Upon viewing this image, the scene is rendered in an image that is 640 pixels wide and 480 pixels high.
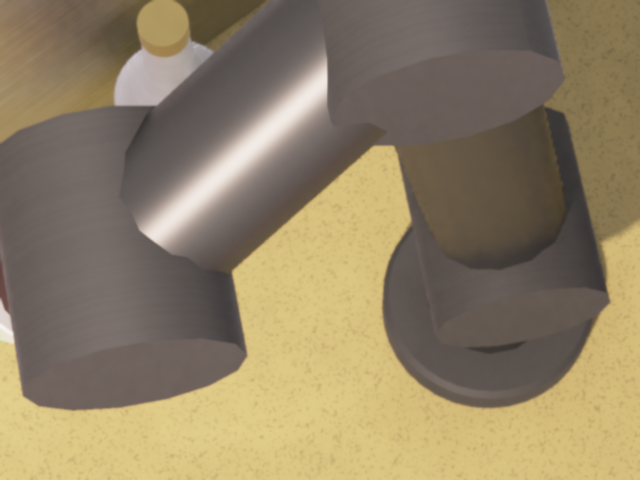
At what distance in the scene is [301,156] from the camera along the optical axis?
44.55 inches

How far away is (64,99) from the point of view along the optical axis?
1650 mm

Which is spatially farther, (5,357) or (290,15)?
(5,357)

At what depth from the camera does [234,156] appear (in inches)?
44.51

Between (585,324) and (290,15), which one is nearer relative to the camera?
(290,15)

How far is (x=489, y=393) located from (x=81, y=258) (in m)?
0.544

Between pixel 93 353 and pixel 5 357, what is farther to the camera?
pixel 5 357

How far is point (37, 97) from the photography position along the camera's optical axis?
1616 mm

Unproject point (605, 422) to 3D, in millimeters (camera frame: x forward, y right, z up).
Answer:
(1656, 194, -124)

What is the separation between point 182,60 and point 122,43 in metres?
0.198

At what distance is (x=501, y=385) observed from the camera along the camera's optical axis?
64.12 inches

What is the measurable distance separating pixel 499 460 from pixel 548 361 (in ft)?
0.250

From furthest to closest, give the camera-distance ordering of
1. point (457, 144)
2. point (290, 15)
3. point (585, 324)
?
point (585, 324)
point (457, 144)
point (290, 15)

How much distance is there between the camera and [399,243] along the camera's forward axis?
166.3 cm

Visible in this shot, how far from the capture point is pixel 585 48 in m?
1.742

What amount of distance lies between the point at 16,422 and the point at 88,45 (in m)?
0.263

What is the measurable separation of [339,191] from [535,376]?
7.76 inches

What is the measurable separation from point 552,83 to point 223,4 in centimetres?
61.2

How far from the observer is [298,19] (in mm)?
1120

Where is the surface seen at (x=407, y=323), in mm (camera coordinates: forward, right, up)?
(1642, 59, -56)

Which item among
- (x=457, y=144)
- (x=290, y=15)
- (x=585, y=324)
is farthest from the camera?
(x=585, y=324)

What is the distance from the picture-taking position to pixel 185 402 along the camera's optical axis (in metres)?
1.662

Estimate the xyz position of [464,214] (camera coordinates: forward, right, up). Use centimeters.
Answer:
(135.1, 8.0, 1.4)
